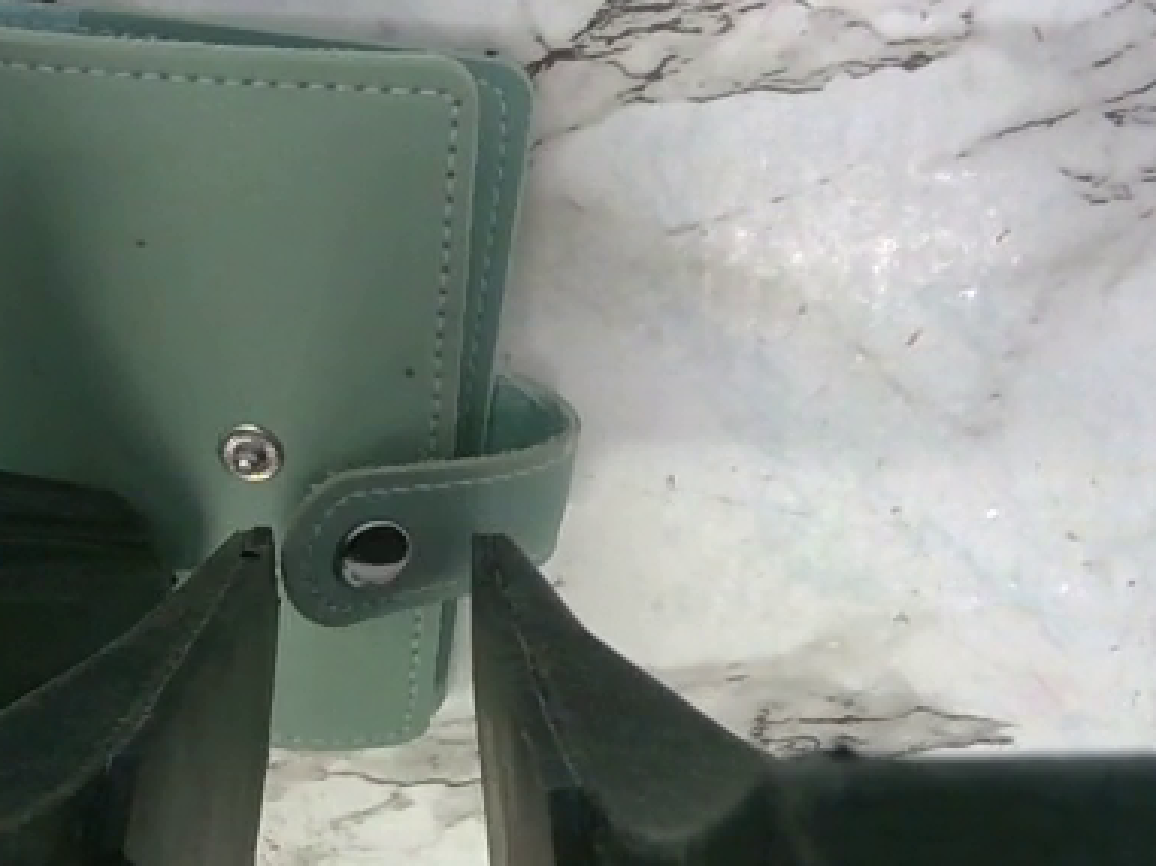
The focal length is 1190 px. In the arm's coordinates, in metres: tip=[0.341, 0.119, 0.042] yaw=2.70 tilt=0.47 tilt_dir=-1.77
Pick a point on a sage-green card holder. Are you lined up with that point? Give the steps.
Sage-green card holder: at (216, 246)
Where the gripper would land: (376, 547)
Error right in the picture ≈ -0.019 m
Error up in the picture ≈ 0.040 m
Picture right, in the arm's axes = (cos(yaw), sin(yaw)) = (cos(2.70), sin(2.70)) = (-0.904, 0.427)
Picture up, in the arm's axes = (-sin(yaw), cos(yaw)) = (-0.427, -0.904)
Move = error right * picture right + error up * picture up = -0.019 * (-0.904, 0.427) + 0.040 * (-0.427, -0.904) = (0.000, -0.044) m
Goal = tip + move = (0.341, 0.119) + (0.000, -0.044) = (0.341, 0.075) m
Distance to move = sqrt(0.000^2 + (-0.044)^2) = 0.044 m
Lined up (within 0.02 m)? 0.044 >= 0.02, so no
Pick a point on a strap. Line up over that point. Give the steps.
Strap: at (512, 489)
Where the gripper would land: (376, 547)
Error right in the picture ≈ 0.017 m
Error up in the picture ≈ 0.007 m
Picture right, in the arm's axes = (cos(yaw), sin(yaw)) = (cos(2.70), sin(2.70)) = (-0.904, 0.427)
Picture up, in the arm's axes = (-sin(yaw), cos(yaw)) = (-0.427, -0.904)
Move = error right * picture right + error up * picture up = 0.017 * (-0.904, 0.427) + 0.007 * (-0.427, -0.904) = (-0.018, 0.001) m
Goal = tip + move = (0.341, 0.119) + (-0.018, 0.001) = (0.323, 0.120) m
Distance to move = sqrt((-0.018)^2 + 0.001^2) = 0.018 m
Lined up before the move (within 0.02 m)? 0.018 < 0.02, so yes
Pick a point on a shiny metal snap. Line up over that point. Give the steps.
Shiny metal snap: at (249, 452)
Where the gripper would land: (376, 547)
Error right in the picture ≈ -0.017 m
Error up in the picture ≈ 0.011 m
Picture right, in the arm's axes = (cos(yaw), sin(yaw)) = (cos(2.70), sin(2.70)) = (-0.904, 0.427)
Picture up, in the arm's axes = (-sin(yaw), cos(yaw)) = (-0.427, -0.904)
Move = error right * picture right + error up * picture up = -0.017 * (-0.904, 0.427) + 0.011 * (-0.427, -0.904) = (0.011, -0.017) m
Goal = tip + move = (0.341, 0.119) + (0.011, -0.017) = (0.352, 0.102) m
Distance to move = sqrt(0.011^2 + (-0.017)^2) = 0.02025 m
Lined up before the move (within 0.02 m)? 0.02025 >= 0.02, so no
